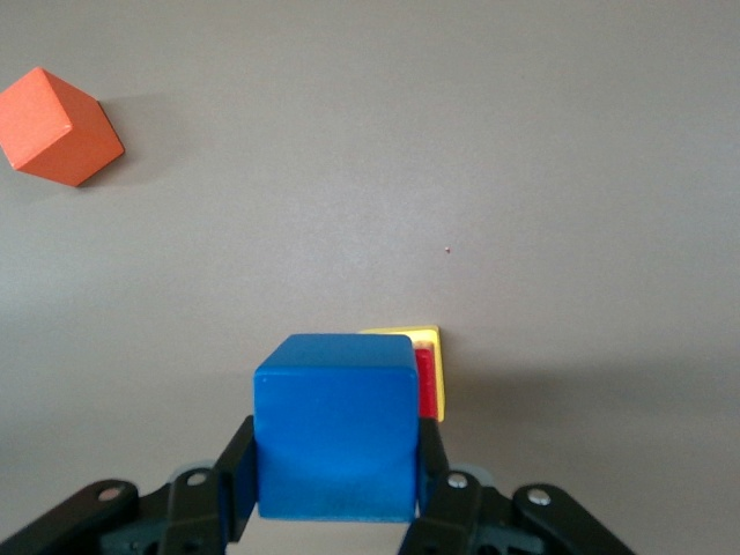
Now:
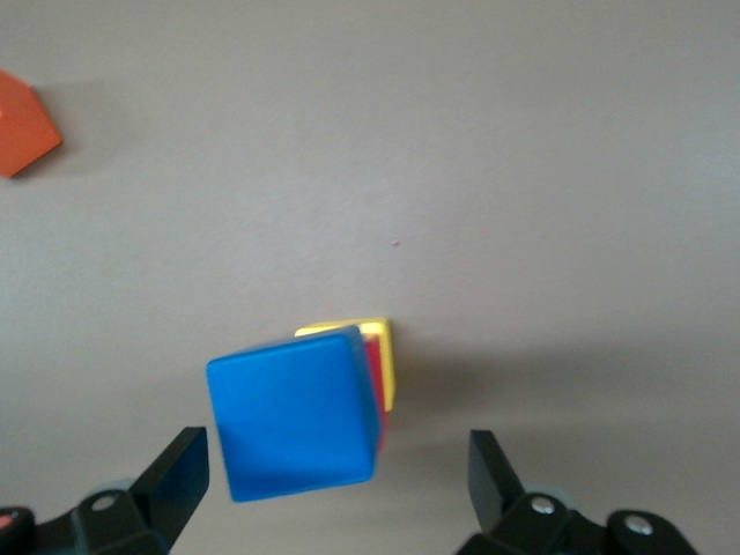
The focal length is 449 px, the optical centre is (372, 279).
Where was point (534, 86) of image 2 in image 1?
[592, 89]
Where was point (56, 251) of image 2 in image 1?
[115, 256]
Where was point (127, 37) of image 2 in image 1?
[187, 51]
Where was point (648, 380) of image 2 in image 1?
[719, 398]
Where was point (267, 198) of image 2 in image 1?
[318, 204]
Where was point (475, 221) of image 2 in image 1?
[530, 228]
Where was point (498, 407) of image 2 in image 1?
[554, 421]
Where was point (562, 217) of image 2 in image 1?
[622, 224]
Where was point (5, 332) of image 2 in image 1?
[67, 333]
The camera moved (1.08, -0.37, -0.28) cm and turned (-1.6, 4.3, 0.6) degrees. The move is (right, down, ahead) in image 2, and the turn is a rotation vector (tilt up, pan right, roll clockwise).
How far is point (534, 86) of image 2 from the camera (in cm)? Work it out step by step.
Same point in image 1: (592, 89)
Lens distortion: small
Without the rotation = (592, 89) rotated by (1.6, -4.3, -0.6) degrees = (552, 79)
Parallax in x = 552 - 534 = 18 px
Pixels from centre = 552 - 372 = 180 px
Depth = (focal length * move right - pixels from centre * move ahead) / parallax = (449 * 1.08 - 180 * (-0.28)) / 18 = (484.92 - (-50.4)) / 18 = 535.32 / 18 = 29.7 cm
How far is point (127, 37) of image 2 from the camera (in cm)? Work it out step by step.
Same point in image 1: (187, 51)
Lens distortion: small
Without the rotation = (187, 51) rotated by (1.6, -4.3, -0.6) degrees = (140, 29)
Parallax in x = 140 - 127 = 13 px
Pixels from centre = 140 - 372 = -232 px
Depth = (focal length * move right - pixels from centre * move ahead) / parallax = (449 * 1.08 - (-232) * (-0.28)) / 13 = (484.92 - 64.96) / 13 = 419.96 / 13 = 32.3 cm
